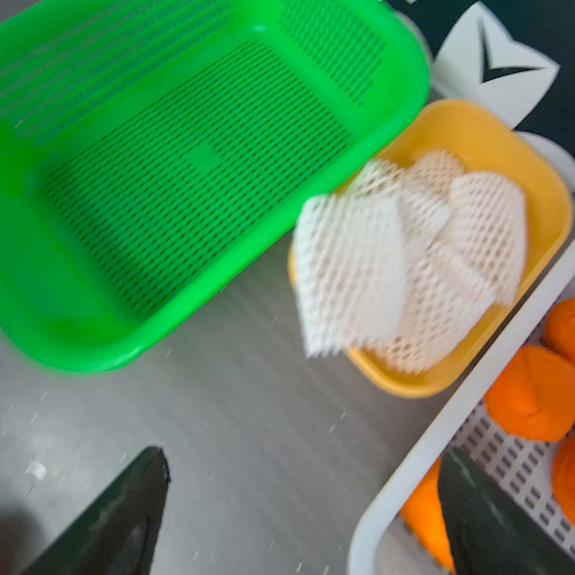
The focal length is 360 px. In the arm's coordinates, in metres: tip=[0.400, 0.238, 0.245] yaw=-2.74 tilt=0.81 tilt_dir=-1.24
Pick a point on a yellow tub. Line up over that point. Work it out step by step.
Yellow tub: pixel (551, 197)
Going straight down, the gripper lands at: (288, 418)
Offset right in the image ≈ 0.229 m
Offset up in the image ≈ 0.176 m
Image right, in the arm's axes = (cos(yaw), sin(yaw)) = (cos(-2.74), sin(-2.74)) = (-0.920, -0.391)
Image up, in the arm's axes = (-sin(yaw), cos(yaw)) = (0.391, -0.920)
Move = offset right * image right + offset up * image up = 0.229 * (-0.920, -0.391) + 0.176 * (0.391, -0.920) = (-0.142, -0.251) m
New position = tip + move = (0.400, 0.238) + (-0.142, -0.251) = (0.258, -0.013) m
Distance to move = sqrt((-0.142)^2 + (-0.251)^2) = 0.288 m
Lined up already (within 0.02 m)? 0.288 >= 0.02, so no
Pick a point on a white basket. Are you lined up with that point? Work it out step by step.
White basket: pixel (413, 468)
Going straight down, the gripper lands at: (288, 418)
Offset right in the image ≈ 0.071 m
Offset up in the image ≈ -0.019 m
Image right, in the arm's axes = (cos(yaw), sin(yaw)) = (cos(-2.74), sin(-2.74)) = (-0.920, -0.391)
Image up, in the arm's axes = (-sin(yaw), cos(yaw)) = (0.391, -0.920)
Move = offset right * image right + offset up * image up = 0.071 * (-0.920, -0.391) + (-0.019) * (0.391, -0.920) = (-0.073, -0.010) m
New position = tip + move = (0.400, 0.238) + (-0.073, -0.010) = (0.327, 0.228) m
Distance to move = sqrt((-0.073)^2 + (-0.010)^2) = 0.074 m
Lined up (within 0.02 m)? 0.074 >= 0.02, so no
